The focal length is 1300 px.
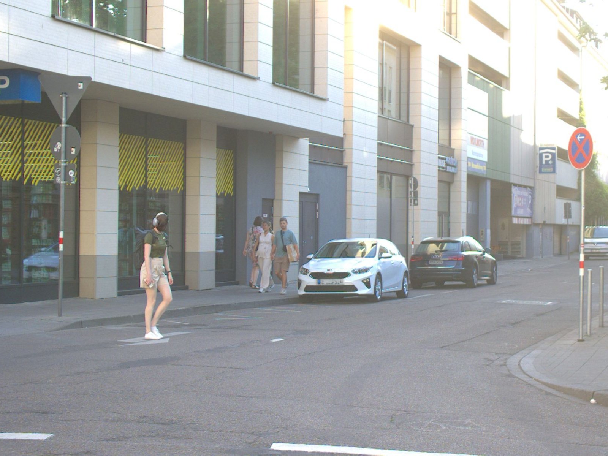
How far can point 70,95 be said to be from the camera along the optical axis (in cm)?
2060

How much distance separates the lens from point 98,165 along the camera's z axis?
2505cm

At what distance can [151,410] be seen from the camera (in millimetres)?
10900

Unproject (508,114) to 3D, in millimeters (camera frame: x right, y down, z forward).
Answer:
(9694, -5347, 61776)

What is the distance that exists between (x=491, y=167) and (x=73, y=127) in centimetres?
3626

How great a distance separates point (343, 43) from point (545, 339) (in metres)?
16.0

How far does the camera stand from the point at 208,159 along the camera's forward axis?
97.0ft

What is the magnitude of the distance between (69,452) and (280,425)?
2.22 meters

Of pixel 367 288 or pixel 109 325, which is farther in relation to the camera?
pixel 367 288

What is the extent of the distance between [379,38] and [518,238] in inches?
1321

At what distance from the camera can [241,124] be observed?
101 feet

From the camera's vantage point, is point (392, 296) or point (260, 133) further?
point (260, 133)

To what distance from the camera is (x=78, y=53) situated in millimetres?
21158

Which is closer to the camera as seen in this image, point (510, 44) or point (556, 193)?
point (510, 44)

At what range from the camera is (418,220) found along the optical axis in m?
47.7

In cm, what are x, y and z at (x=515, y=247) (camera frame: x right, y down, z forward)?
(1177, 106, 7264)

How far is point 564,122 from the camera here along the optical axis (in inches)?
3033

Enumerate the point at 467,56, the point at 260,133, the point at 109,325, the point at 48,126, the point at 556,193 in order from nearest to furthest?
the point at 109,325 → the point at 48,126 → the point at 260,133 → the point at 467,56 → the point at 556,193

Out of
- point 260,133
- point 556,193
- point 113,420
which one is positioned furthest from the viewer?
point 556,193

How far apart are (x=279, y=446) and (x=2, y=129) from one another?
47.0 feet

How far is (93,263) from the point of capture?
25053 mm

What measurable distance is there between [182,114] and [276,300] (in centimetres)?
447

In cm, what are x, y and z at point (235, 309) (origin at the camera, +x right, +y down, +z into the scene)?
(-132, 157, 2530)
